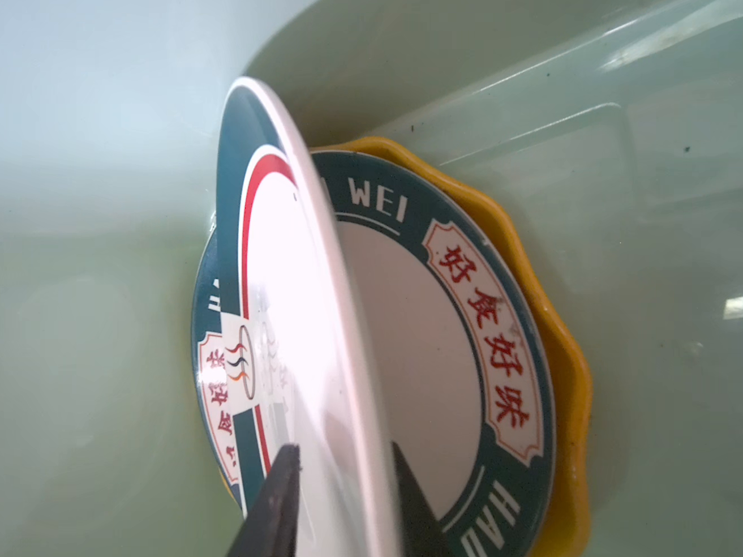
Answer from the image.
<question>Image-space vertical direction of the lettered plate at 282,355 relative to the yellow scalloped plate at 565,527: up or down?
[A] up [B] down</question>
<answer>[A]</answer>
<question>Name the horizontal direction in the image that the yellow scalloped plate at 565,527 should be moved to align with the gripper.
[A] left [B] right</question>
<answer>[A]</answer>
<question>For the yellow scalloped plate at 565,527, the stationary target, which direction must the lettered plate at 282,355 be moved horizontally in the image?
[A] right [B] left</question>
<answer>[A]</answer>
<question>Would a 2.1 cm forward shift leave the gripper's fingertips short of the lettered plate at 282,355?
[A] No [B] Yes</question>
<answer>[B]</answer>
